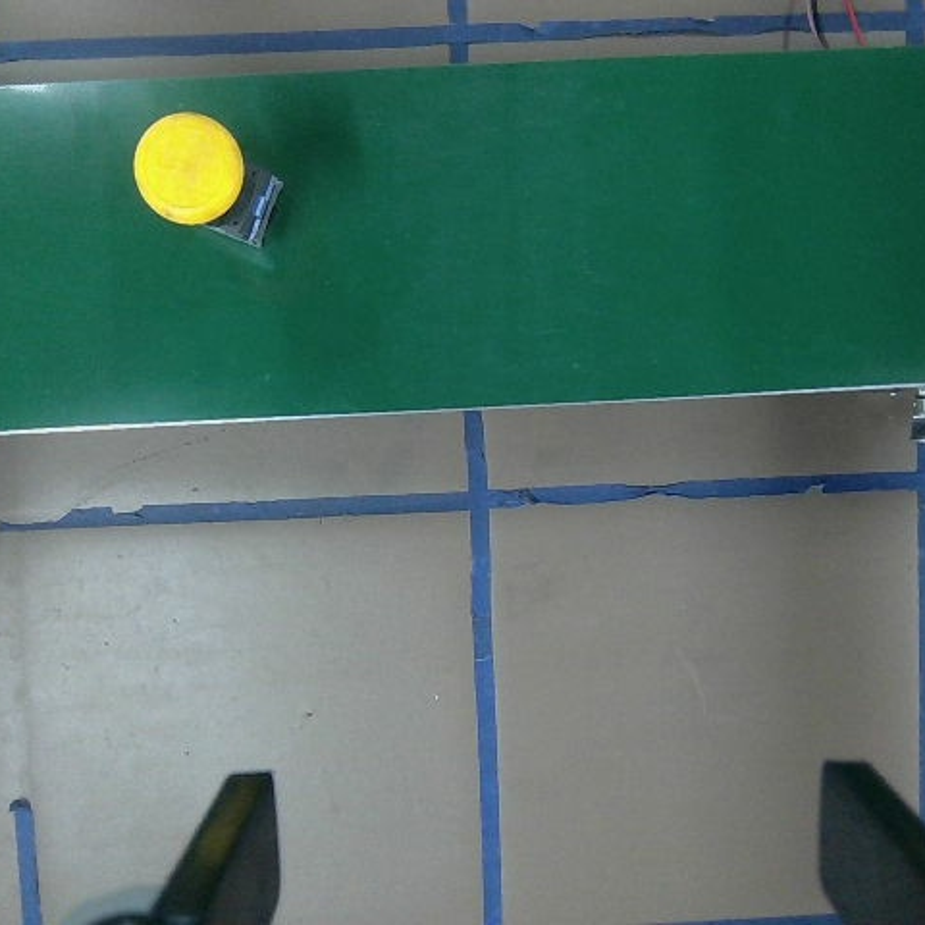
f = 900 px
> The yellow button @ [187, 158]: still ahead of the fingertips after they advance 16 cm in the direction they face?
Yes
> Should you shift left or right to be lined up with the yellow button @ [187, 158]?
Left
